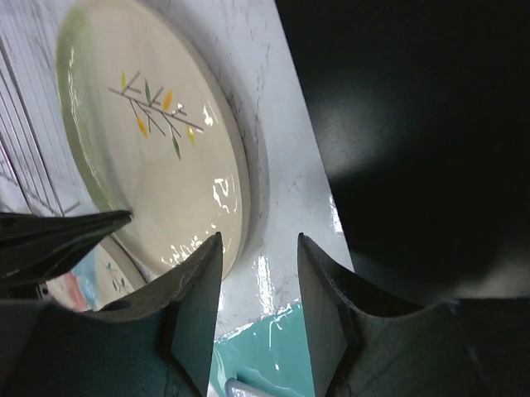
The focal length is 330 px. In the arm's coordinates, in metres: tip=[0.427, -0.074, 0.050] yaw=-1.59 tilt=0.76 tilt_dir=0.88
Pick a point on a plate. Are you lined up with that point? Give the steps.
Plate: at (153, 136)
Going straight down, the gripper lands at: (297, 216)
Offset right in the image ~ -0.119 m
Offset up in the image ~ 0.028 m
Image right, in the arm's axes = (cos(yaw), sin(yaw)) = (cos(-1.59), sin(-1.59)) = (-0.019, -1.000)
Image up, in the arm's axes = (-sin(yaw), cos(yaw)) = (1.000, -0.019)
Move = offset right * image right + offset up * image up = -0.119 * (-0.019, -1.000) + 0.028 * (1.000, -0.019) = (0.030, 0.118) m
Target = tip + move = (0.427, -0.074) + (0.030, 0.118) = (0.457, 0.044) m
Length of the move = sqrt(0.030**2 + 0.118**2) = 0.122 m
Lined up (within 0.02 m)? 0.122 >= 0.02, so no
